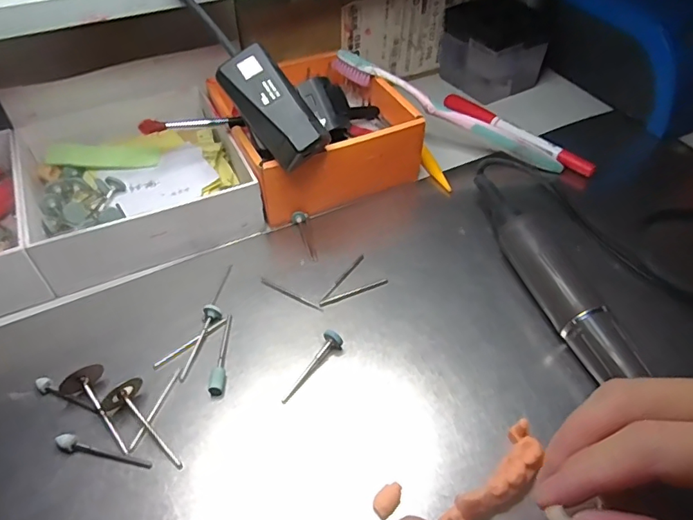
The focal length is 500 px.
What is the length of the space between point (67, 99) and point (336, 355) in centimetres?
27.2

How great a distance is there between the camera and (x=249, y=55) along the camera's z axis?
28.2cm

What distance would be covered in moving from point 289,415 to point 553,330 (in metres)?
0.147

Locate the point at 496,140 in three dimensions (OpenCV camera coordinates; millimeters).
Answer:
(111, -88, 368)

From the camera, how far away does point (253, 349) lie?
265 mm

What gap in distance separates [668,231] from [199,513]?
317 mm

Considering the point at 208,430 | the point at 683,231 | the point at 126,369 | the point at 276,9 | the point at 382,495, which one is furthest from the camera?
the point at 276,9

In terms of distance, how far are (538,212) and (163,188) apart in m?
0.255

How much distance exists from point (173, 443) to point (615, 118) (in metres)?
0.423

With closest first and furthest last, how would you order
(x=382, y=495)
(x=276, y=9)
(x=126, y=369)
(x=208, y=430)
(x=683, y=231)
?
(x=382, y=495), (x=208, y=430), (x=126, y=369), (x=683, y=231), (x=276, y=9)

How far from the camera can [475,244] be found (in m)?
0.316

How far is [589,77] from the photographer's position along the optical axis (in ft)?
1.494

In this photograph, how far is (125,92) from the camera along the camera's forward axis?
0.371 m

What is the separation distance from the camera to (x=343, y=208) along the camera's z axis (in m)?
0.354

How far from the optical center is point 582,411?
0.176m

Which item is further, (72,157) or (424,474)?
(72,157)

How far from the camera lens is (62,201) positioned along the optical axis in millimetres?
327

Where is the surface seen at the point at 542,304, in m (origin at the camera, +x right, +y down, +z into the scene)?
(0.108, 0.025, 0.274)

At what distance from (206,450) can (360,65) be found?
27.5cm

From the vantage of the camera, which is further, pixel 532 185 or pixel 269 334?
pixel 532 185

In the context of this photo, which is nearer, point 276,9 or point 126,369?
point 126,369

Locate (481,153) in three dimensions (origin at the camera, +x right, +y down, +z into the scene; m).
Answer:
(0.107, -0.084, 0.394)

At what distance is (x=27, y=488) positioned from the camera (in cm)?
21.8
